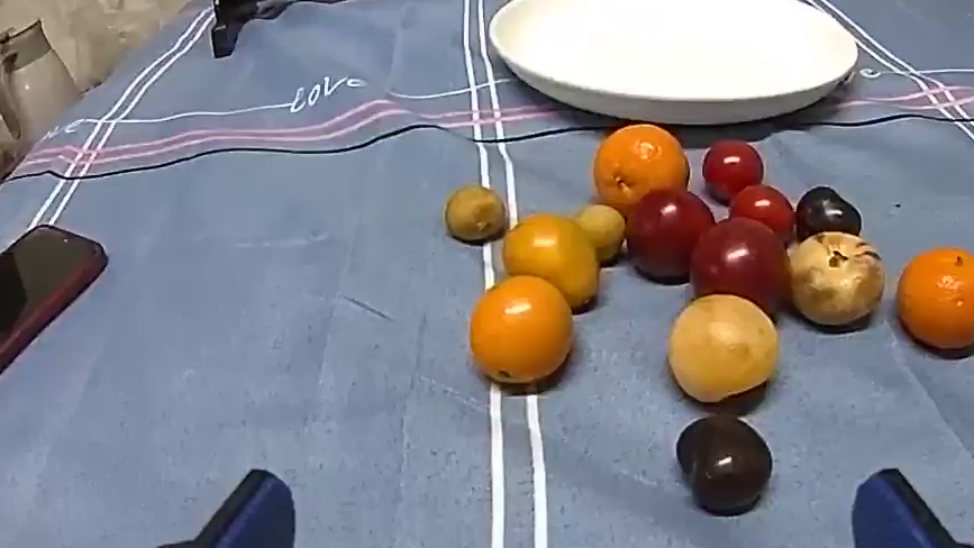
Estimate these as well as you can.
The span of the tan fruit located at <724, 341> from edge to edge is 0.038 metres.
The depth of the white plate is 0.488 metres.
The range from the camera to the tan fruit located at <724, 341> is 0.226 metres.
